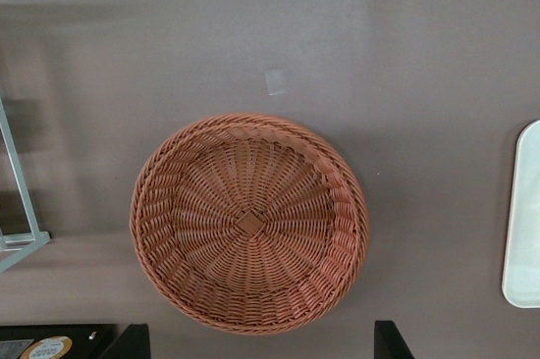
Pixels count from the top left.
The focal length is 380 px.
[request] What lateral correction lines the TCP up with the basket at (248, 217), in m? Answer in JSON. Positive means right.
[reply] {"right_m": -0.038}
[request] Along the line the hand is pointing, how far ahead of the fingertips does the basket at (248, 217) lie, in m? Answer in JSON.
[reply] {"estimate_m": 0.352}
